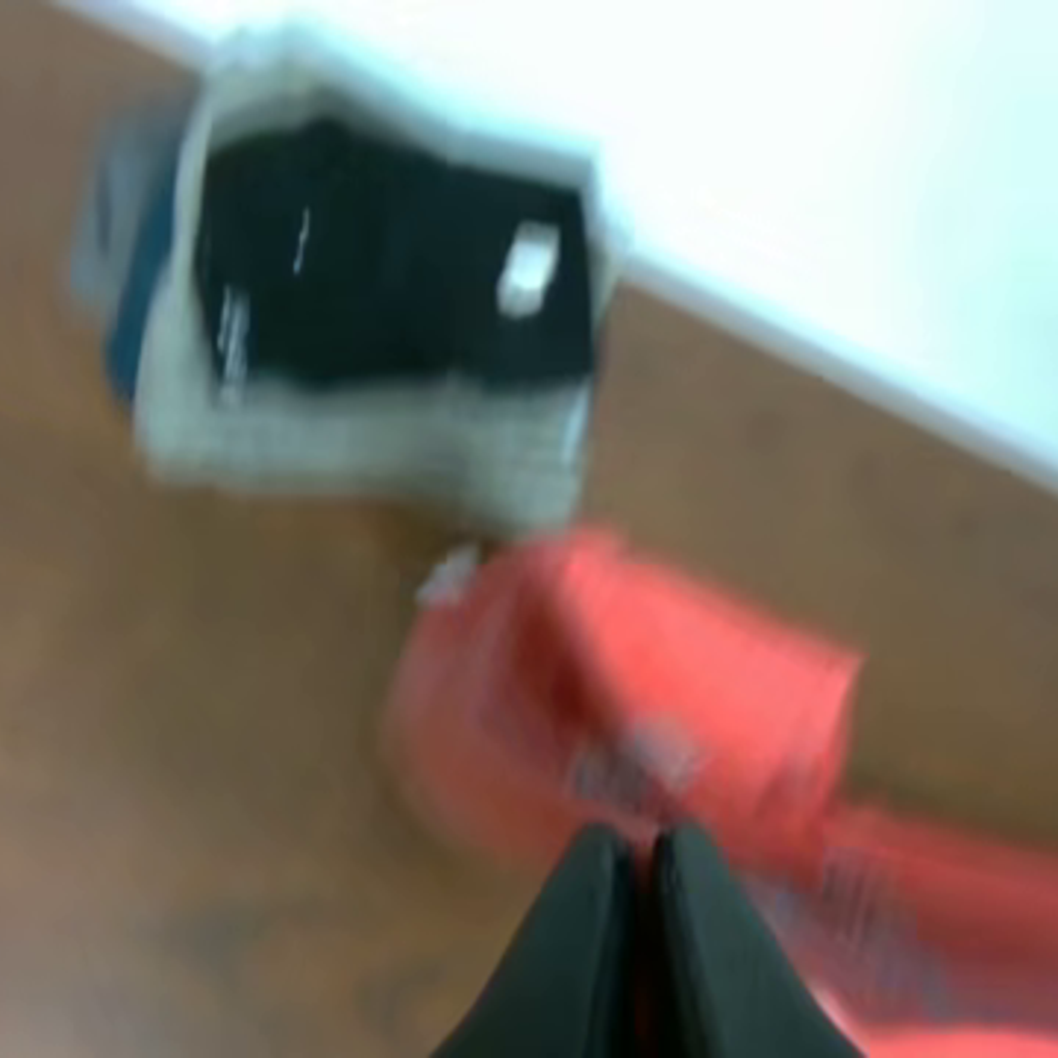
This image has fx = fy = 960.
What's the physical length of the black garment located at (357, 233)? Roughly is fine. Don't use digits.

Twenty-two centimetres

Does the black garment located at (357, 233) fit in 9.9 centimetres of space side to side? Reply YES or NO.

NO

